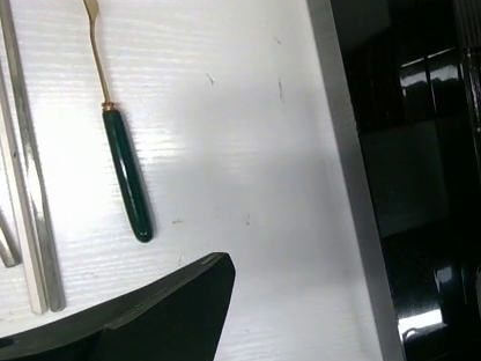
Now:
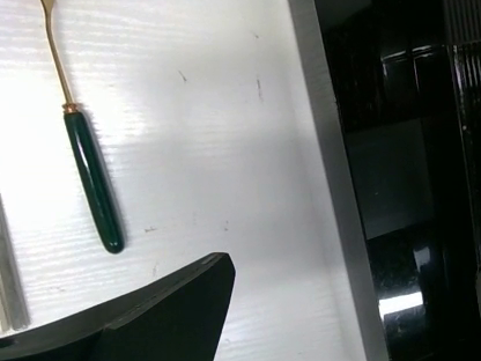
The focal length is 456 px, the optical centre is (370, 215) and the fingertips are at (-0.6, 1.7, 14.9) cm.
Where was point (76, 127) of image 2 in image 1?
[113, 124]
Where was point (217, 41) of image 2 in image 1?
[243, 46]
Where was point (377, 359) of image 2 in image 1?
[392, 356]
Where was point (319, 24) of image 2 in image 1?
[337, 32]
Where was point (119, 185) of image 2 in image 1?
[150, 179]
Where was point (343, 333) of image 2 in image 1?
[361, 331]
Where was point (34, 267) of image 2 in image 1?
[71, 254]
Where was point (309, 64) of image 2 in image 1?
[327, 67]
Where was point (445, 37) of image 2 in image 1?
[458, 41]
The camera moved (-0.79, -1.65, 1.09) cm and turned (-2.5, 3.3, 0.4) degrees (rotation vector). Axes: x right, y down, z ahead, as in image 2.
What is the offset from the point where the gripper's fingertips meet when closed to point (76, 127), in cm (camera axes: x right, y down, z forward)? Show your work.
Match in image 1: (113, 124)
Lens distortion: small
Corrected for the turn = (113, 124) rotated by (2.5, -3.3, -0.4) degrees = (74, 101)
Shift in y = 101 − 127 = -26 px
Pixels from centre = 101 − 215 = -114 px
Depth = (focal length × move down − pixels from centre × move ahead) / shift = (456 × (-1.65) − (-114) × 1.09) / (-26) = (-752.4 − (-124.26)) / (-26) = -628.14 / (-26) = 24.2 cm
Right of the camera ≈ -15.8 cm
Down from the camera ≈ -4.8 cm
From the fingertips = (right, down, depth) − fingertips = (-15.8, -4.8, 24.2) − (-0.6, 1.7, 14.9) = (-15.2, -6.5, 9.3) cm
Between the fingers? no
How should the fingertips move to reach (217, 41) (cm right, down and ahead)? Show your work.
Match in image 1: (243, 46)
Lens distortion: small
Corrected for the turn = (243, 46) rotated by (2.5, -3.3, -0.4) degrees = (210, 21)
Shift in y = 21 − 41 = -20 px
Pixels from centre = 21 − 215 = -194 px
Depth = (focal length × move down − pixels from centre × move ahead) / shift = (456 × (-1.65) − (-194) × 1.09) / (-20) = (-752.4 − (-211.46)) / (-20) = -540.94 / (-20) = 27.0 cm
Right of the camera ≈ -9.1 cm
Down from the camera ≈ -10.5 cm
From the fingertips = (right, down, depth) − fingertips = (-9.1, -10.5, 27.0) − (-0.6, 1.7, 14.9) = (-8.5, -12.2, 12.1) cm
Between the fingers? no
